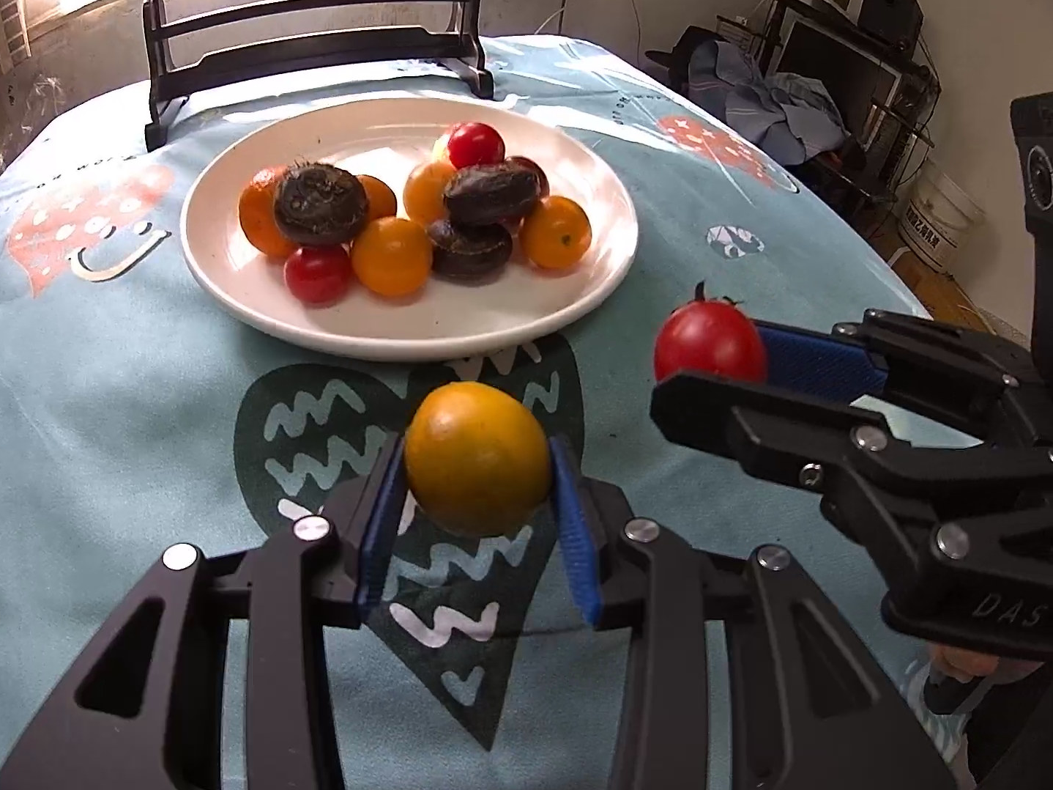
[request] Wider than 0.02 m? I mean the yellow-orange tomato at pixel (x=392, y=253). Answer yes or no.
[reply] yes
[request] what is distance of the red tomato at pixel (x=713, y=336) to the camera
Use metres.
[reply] That's 0.091 m.
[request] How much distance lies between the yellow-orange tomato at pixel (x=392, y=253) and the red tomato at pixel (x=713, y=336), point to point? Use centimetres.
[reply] roughly 13.8 cm
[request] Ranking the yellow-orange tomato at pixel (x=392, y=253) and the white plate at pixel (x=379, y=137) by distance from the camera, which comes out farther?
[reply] The white plate sits farther back.
